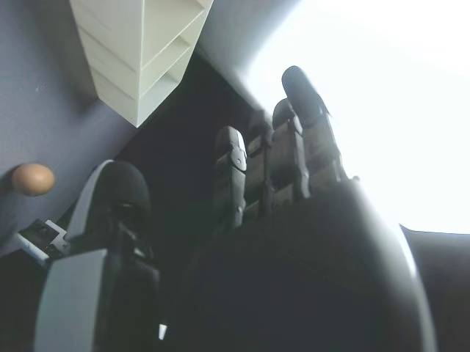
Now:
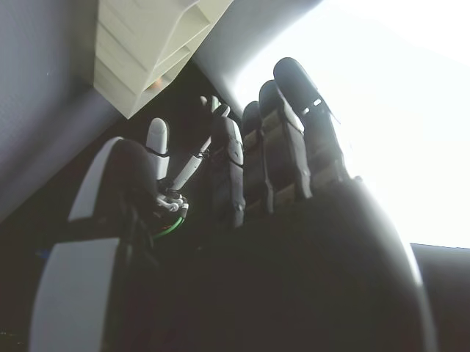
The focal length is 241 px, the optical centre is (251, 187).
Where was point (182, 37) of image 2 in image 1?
[172, 27]
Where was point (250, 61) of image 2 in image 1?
[261, 49]
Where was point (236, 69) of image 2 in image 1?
[247, 59]
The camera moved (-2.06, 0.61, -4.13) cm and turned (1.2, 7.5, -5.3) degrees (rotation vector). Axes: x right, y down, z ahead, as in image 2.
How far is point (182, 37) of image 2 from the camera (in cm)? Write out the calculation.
Same point in image 1: (172, 27)
Lens distortion: small
Without the rotation = (172, 27) rotated by (-1.2, -7.5, 5.3) degrees = (153, 18)
Disparity in x = 153 - 182 = -29 px
Pixels from centre = 153 - 251 = -98 px
Depth = (focal length · move right - pixels from centre · move ahead) / disparity = (241 · (-2.06) - (-98) · (-4.13)) / (-29) = (-496.46 - 404.74) / (-29) = -901.2 / (-29) = 31.1 cm
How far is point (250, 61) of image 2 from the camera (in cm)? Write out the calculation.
Same point in image 1: (261, 49)
Lens distortion: small
Without the rotation = (261, 49) rotated by (-1.2, -7.5, 5.3) degrees = (242, 56)
Disparity in x = 242 - 250 = -8 px, too small to triangulate
Depth by eye ≈ 65.9 cm
